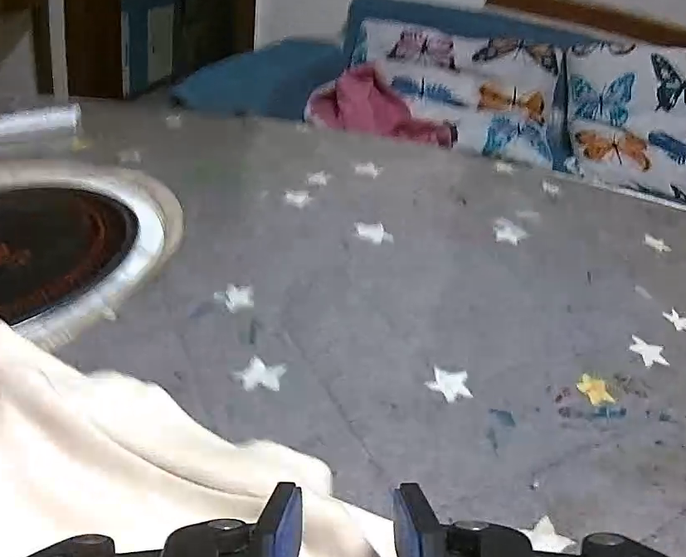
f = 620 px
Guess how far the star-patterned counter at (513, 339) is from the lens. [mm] Around 324 mm
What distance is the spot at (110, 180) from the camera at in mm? Around 487 mm
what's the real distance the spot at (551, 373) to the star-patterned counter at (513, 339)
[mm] Around 31 mm
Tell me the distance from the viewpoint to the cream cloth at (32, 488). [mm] Around 188 mm
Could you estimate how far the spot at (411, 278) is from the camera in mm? Around 374 mm
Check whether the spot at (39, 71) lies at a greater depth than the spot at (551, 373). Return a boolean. True
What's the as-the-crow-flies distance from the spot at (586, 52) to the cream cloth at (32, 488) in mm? Around 1825 mm
